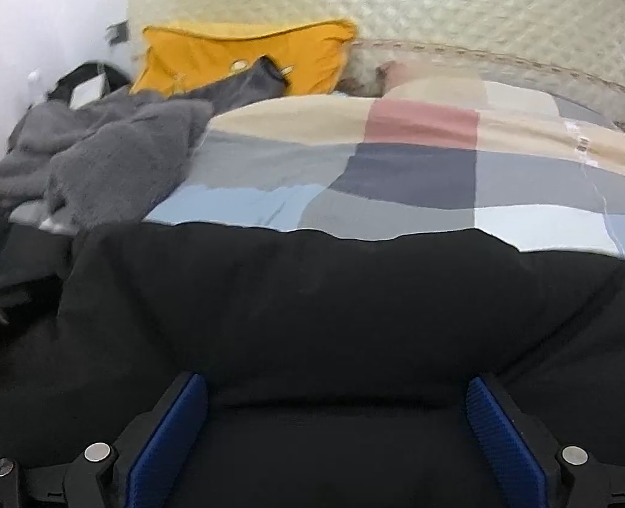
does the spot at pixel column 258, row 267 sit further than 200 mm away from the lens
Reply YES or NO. NO.
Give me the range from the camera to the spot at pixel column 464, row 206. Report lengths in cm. I'd estimate 42.1 cm.
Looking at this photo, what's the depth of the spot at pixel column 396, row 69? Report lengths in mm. About 844 mm.
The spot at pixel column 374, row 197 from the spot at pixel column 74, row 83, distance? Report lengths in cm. Around 138.7 cm, point to point.
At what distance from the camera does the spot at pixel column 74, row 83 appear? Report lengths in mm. The spot at pixel column 74, row 83 sits about 1142 mm away.
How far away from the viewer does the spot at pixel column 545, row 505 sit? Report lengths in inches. Maybe 2.1 in.
